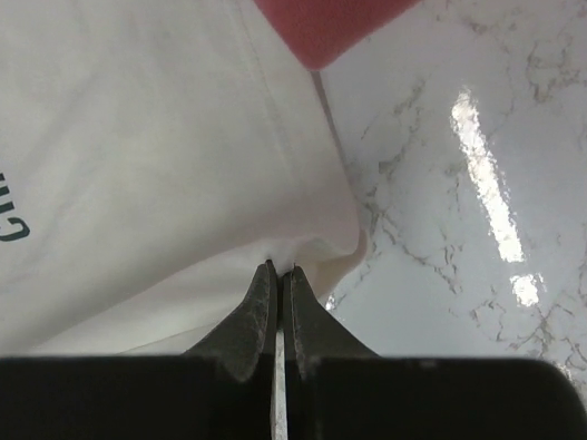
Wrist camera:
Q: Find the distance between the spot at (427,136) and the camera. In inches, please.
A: Around 6.9 inches
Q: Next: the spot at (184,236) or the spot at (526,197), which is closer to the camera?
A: The spot at (526,197)
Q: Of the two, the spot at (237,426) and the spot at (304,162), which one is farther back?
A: The spot at (304,162)
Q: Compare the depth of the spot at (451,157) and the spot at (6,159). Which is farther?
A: The spot at (6,159)
